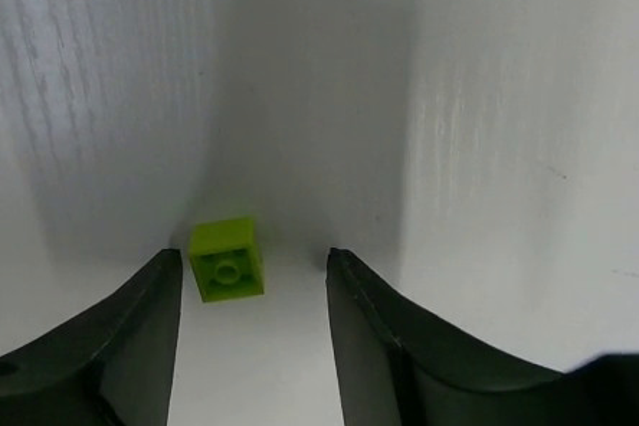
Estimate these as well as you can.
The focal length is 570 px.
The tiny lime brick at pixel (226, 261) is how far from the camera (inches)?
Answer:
Depth: 5.4 in.
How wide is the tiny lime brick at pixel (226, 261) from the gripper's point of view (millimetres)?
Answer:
Approximately 17 mm.
